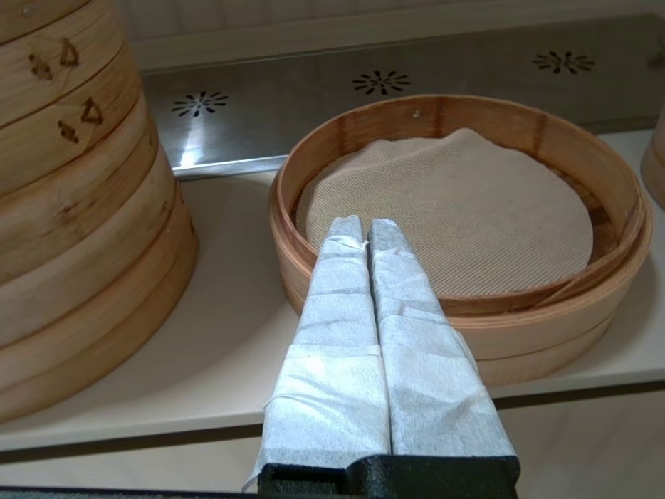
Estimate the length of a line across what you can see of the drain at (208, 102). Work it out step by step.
Physical size ≈ 7.5 cm
Edges: (172, 110), (228, 98)
Size in pixels = √((228 − 172)² + (110 − 98)²) = 57 px
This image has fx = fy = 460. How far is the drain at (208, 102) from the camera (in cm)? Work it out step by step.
Distance from the camera = focal length × physical size ÷ size in pixels = 460 × 7.5 ÷ 57 = 60.5 cm
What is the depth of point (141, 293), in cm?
34.3
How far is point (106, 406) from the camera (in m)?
0.327
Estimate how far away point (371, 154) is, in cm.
44.4
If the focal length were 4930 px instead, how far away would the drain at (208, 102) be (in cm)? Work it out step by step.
Distance from the camera = focal length × physical size ÷ size in pixels = 4930 × 7.5 ÷ 57 = 648.7 cm
